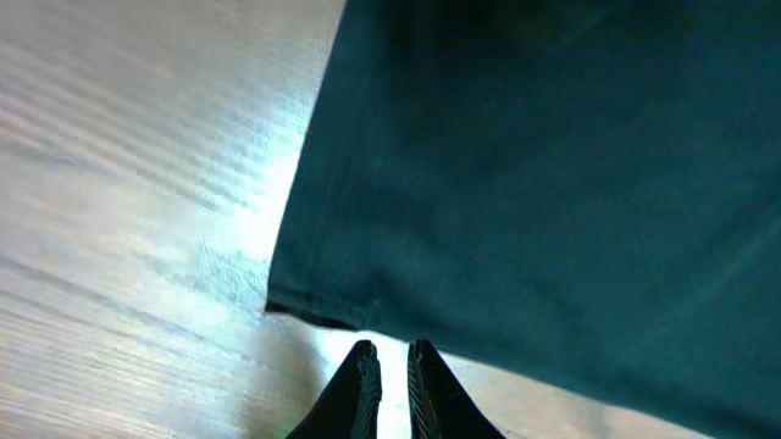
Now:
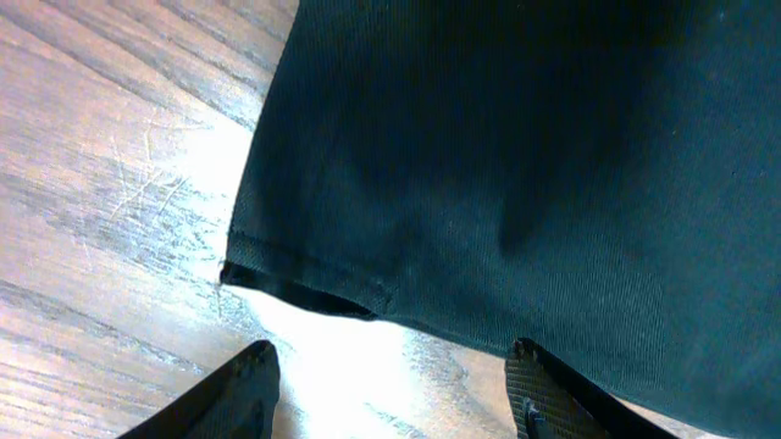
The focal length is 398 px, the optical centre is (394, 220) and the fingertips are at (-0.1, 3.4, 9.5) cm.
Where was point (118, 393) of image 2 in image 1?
[207, 376]
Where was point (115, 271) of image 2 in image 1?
[204, 306]
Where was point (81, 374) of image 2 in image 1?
[185, 365]
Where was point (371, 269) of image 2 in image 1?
[353, 302]
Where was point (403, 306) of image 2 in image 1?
[375, 323]
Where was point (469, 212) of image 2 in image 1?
[416, 264]
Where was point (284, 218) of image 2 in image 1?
[300, 274]
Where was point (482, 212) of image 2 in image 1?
[426, 264]
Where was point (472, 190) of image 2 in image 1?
[419, 250]
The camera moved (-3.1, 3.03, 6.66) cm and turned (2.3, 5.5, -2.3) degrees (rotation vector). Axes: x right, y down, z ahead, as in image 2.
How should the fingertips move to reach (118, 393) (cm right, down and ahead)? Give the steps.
Match in image 1: (207, 376)
Lens distortion: small, but there's too little parallax to triangulate reliably
Estimated depth ≈ 13.2 cm
Right of the camera ≈ -9.3 cm
Down from the camera ≈ 5.8 cm
From the fingertips = (right, down, depth) - fingertips = (-9.3, 5.8, 13.2) - (-0.1, 3.4, 9.5) = (-9.2, 2.4, 3.7) cm
Between the fingers? no
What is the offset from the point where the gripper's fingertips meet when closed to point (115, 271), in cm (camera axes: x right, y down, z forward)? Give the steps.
Match in image 1: (204, 306)
Lens distortion: small
With the camera's turn undone = (204, 306) rotated by (-2.3, -5.5, 2.3) degrees = (149, 319)
Parallax in y = 319 - 271 = 48 px
Pixels from centre = 319 - 220 = 99 px
Depth = (focal length · move down - pixels from centre · move ahead) / parallax = (398 · 3.03 - 99 · 6.66) / 48 = (1205.94 - 659.34) / 48 = 546.6 / 48 = 11.4 cm
Right of the camera = (x - centre x) · depth / focal length = (115 - 394) · 11.4 / 398 = -8.0 cm
Down from the camera = (y - centre y) · depth / focal length = (271 - 220) · 11.4 / 398 = 1.5 cm
From the fingertips = (right, down, depth) - fingertips = (-8.0, 1.5, 11.4) - (-0.1, 3.4, 9.5) = (-7.9, -1.9, 1.9) cm
Between the fingers? no
